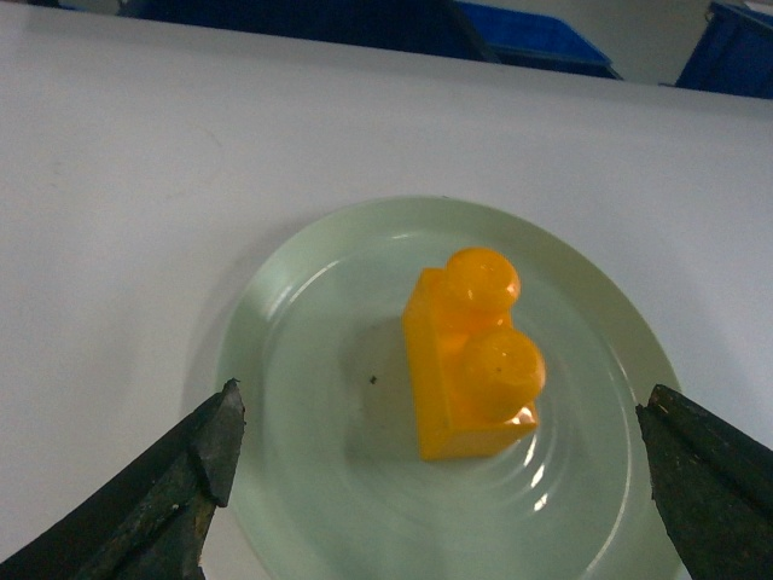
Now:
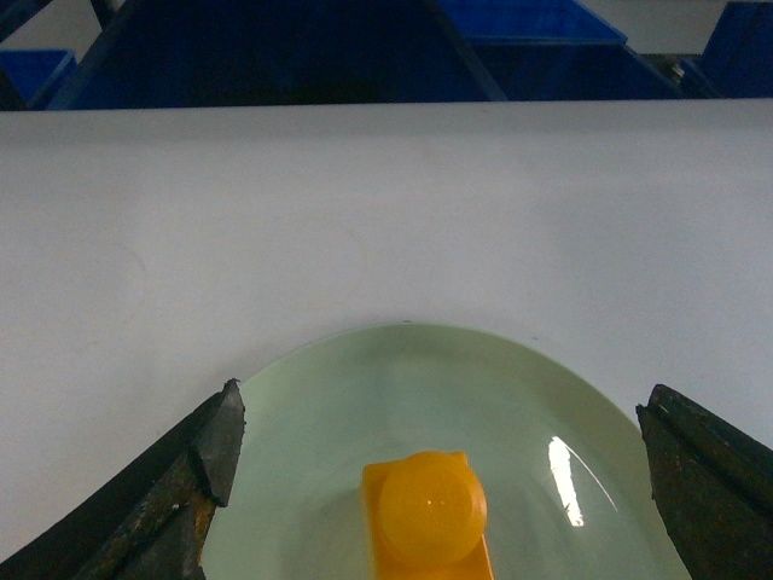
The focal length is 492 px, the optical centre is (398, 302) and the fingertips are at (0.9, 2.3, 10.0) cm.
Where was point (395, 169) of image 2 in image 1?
[428, 102]
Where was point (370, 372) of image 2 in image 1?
[410, 237]
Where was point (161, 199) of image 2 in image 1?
[233, 97]
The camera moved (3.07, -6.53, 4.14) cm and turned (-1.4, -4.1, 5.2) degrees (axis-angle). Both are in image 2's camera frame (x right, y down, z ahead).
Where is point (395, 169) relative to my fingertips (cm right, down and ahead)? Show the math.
In image 1: (428, 102)
Lens distortion: small
Without the rotation = (428, 102) rotated by (1.4, 4.1, -5.2) degrees = (445, 83)
Parallax in y = 83 - 169 = -86 px
Pixels from centre = 83 - 302 = -219 px
Depth = (focal length * move down - pixels from centre * move ahead) / parallax = (492 * (-6.53) - (-219) * 4.14) / (-86) = (-3212.76 - (-906.66)) / (-86) = -2306.1 / (-86) = 26.8 cm
Right of the camera = (x - centre x) * depth / focal length = (395 - 398) * 26.8 / 492 = -0.2 cm
Down from the camera = (y - centre y) * depth / focal length = (169 - 302) * 26.8 / 492 = -7.2 cm
From the fingertips = (right, down, depth) - fingertips = (-0.2, -7.2, 26.8) - (0.9, 2.3, 10.0) = (-1.1, -9.5, 16.8) cm
Between the fingers? no
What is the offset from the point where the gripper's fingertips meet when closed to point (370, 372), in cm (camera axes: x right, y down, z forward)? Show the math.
In image 1: (410, 237)
Lens distortion: small
Without the rotation = (410, 237) rotated by (1.4, 4.1, -5.2) degrees = (439, 222)
Parallax in y = 222 - 372 = -150 px
Pixels from centre = 222 - 302 = -80 px
Depth = (focal length * move down - pixels from centre * move ahead) / parallax = (492 * (-6.53) - (-80) * 4.14) / (-150) = (-3212.76 - (-331.2)) / (-150) = -2881.56 / (-150) = 19.2 cm
Right of the camera = (x - centre x) * depth / focal length = (370 - 398) * 19.2 / 492 = -1.1 cm
Down from the camera = (y - centre y) * depth / focal length = (372 - 302) * 19.2 / 492 = 2.7 cm
From the fingertips = (right, down, depth) - fingertips = (-1.1, 2.7, 19.2) - (0.9, 2.3, 10.0) = (-2.0, 0.4, 9.2) cm
Between the fingers? no
